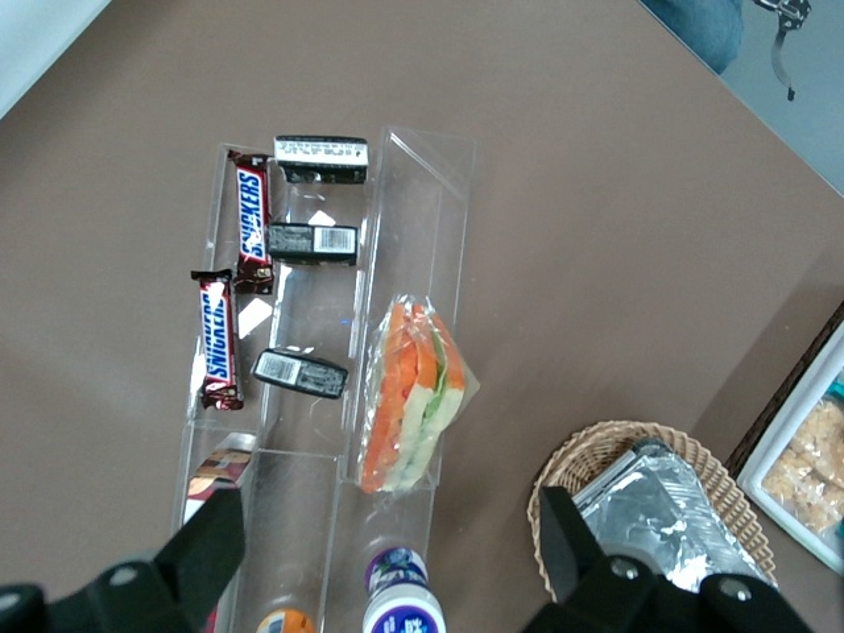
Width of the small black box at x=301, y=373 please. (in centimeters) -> I'd put it at 3 centimeters.
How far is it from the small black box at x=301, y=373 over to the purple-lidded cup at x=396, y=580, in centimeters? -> approx 17 centimeters
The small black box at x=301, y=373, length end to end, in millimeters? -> 72 millimeters, roughly.
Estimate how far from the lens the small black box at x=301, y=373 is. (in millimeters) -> Somewhere near 406 millimeters.
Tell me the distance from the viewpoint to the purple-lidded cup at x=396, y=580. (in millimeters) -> It's roughly 352 millimeters from the lens.
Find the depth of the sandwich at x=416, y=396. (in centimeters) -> Looks like 31 centimeters.
